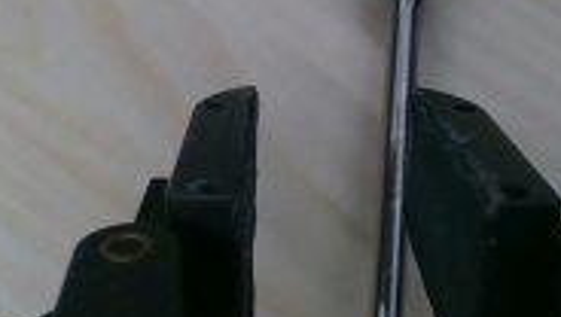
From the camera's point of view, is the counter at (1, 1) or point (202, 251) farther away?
The more distant is the counter at (1, 1).
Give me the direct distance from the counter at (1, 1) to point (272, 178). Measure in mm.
approx 80 millimetres
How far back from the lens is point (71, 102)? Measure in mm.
It's about 155 millimetres away.
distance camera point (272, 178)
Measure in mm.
Roughly 152 millimetres.
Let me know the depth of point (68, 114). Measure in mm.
Its depth is about 155 millimetres.
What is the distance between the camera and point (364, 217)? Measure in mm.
151 millimetres or so.
